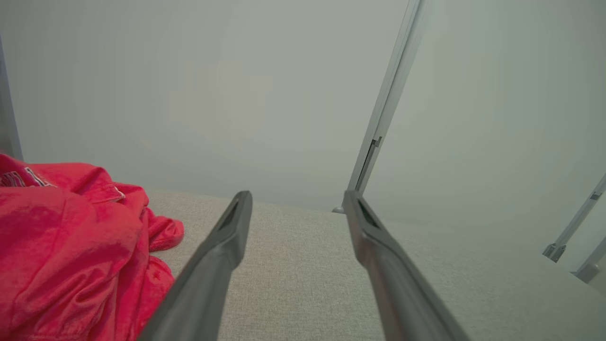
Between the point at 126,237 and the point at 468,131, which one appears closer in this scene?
the point at 126,237

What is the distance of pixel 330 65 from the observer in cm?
61.5

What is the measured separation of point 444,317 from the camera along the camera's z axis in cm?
5.3

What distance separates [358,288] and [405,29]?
664 mm

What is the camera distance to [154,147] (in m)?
0.63

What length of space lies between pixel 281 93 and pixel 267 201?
33.0 cm

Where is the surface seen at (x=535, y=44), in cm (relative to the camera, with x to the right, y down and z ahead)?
(70.3, -41.4, 65.5)

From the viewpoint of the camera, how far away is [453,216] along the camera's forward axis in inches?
34.40

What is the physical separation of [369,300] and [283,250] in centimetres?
12.8

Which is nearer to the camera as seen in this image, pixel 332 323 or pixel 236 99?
pixel 332 323

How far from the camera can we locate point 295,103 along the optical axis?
0.64 m

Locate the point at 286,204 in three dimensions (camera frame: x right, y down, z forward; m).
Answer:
(-0.052, 0.077, 0.757)

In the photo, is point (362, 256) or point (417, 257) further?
point (417, 257)

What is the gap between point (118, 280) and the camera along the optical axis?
0.20 m

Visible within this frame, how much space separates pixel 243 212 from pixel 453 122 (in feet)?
2.76

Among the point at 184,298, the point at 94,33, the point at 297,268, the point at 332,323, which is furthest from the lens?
the point at 94,33

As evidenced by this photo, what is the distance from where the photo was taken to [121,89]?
56.1 centimetres

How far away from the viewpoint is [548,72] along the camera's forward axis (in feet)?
2.27

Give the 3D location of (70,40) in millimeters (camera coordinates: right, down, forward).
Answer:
(-536, -328, 501)

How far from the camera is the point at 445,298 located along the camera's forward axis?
310 mm

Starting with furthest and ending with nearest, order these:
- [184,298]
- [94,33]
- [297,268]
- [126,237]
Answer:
[94,33], [297,268], [126,237], [184,298]

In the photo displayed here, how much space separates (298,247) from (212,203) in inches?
7.18

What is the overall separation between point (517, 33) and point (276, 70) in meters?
0.71
